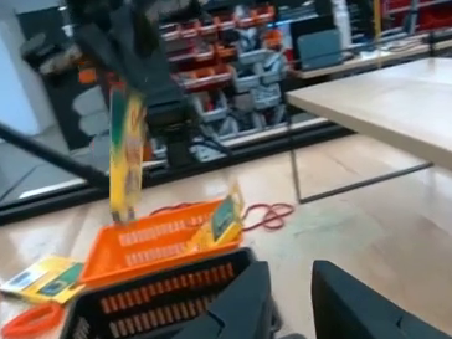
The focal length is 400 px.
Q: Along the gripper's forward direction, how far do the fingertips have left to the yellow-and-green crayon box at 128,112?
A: 27.7 cm
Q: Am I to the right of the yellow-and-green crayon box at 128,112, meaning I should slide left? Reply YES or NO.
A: YES
